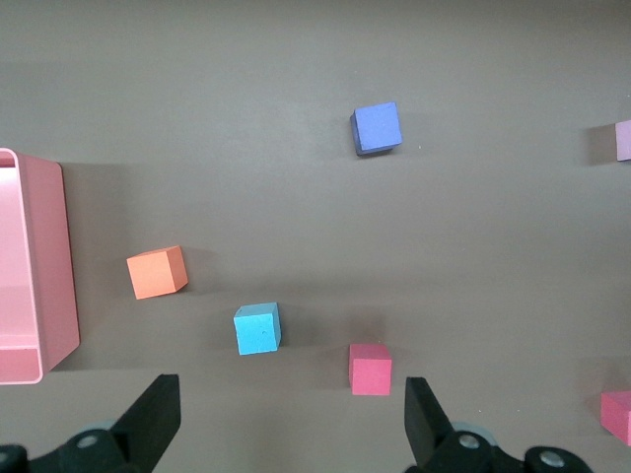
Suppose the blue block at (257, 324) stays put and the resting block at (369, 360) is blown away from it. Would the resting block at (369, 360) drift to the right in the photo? yes
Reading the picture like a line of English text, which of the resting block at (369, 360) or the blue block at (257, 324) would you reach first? the blue block
